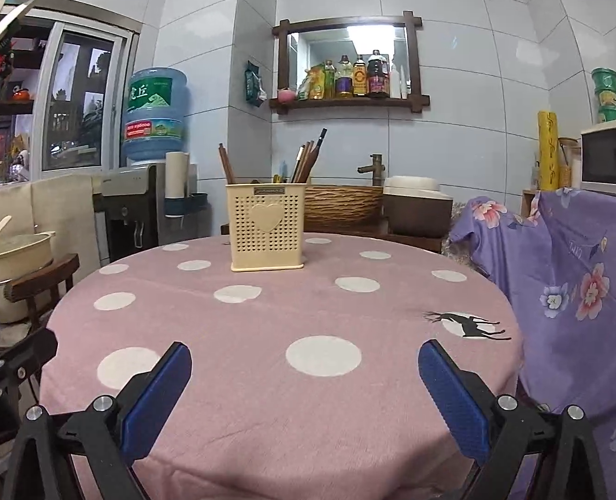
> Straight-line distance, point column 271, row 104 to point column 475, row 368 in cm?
141.8 cm.
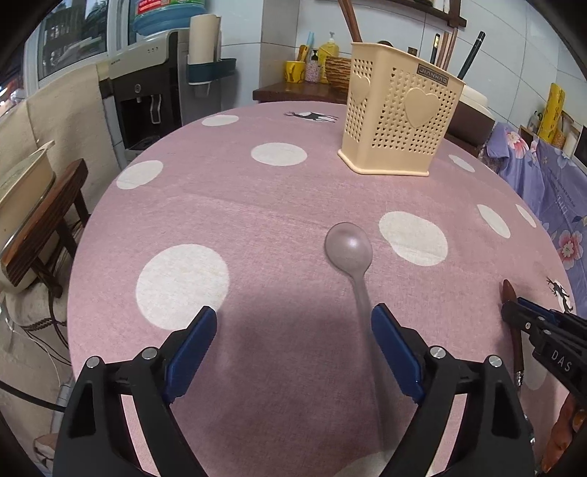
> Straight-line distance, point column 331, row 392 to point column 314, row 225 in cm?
12.5 cm.
